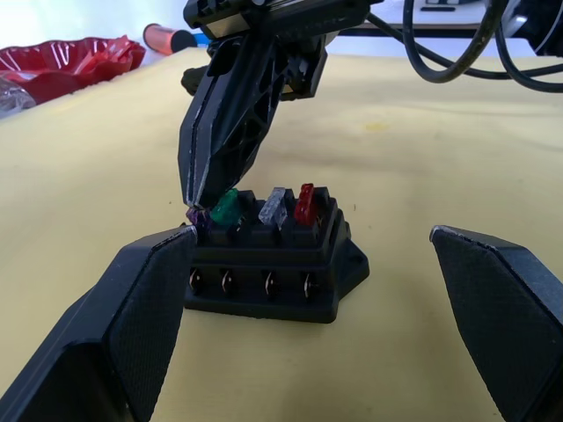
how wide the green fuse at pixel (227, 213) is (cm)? ~1.1 cm
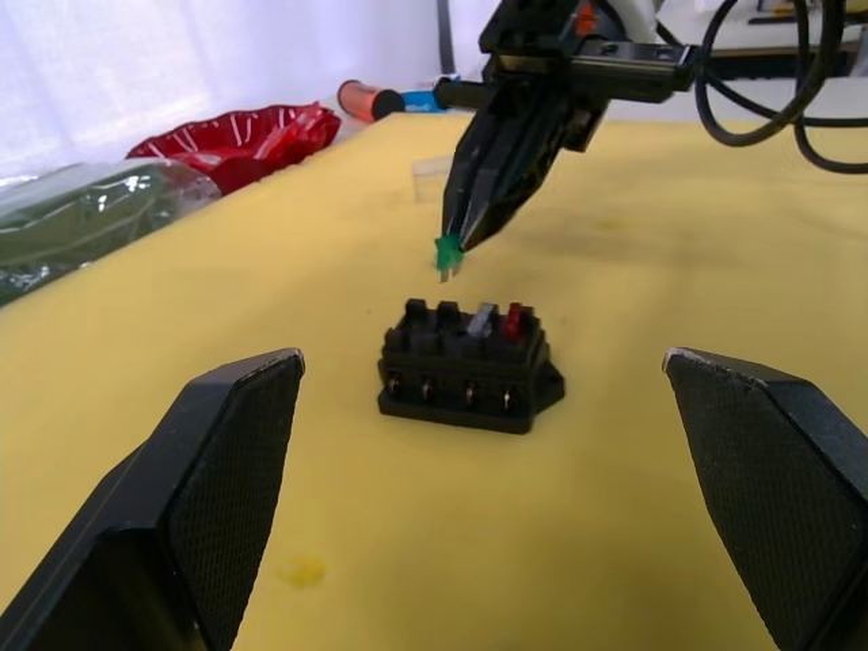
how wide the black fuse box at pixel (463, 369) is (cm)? ~4.4 cm
